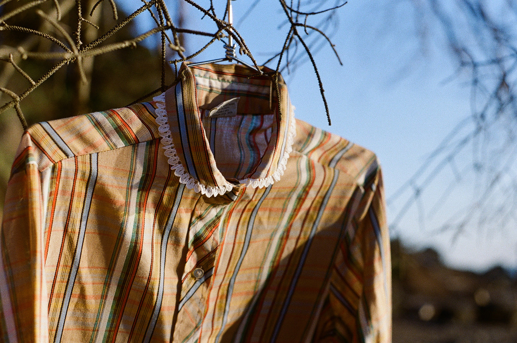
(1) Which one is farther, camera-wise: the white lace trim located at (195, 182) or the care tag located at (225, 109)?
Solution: The more distant is the care tag.
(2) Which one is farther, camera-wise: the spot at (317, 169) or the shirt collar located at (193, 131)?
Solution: The more distant is the spot at (317, 169).
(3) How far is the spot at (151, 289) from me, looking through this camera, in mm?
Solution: Approximately 602 millimeters.
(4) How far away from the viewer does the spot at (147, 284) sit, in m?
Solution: 0.601 meters, roughly.
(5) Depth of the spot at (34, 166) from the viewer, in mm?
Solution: Maybe 526 millimeters.
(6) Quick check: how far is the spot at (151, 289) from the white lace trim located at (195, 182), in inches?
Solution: Looks like 4.6 inches.
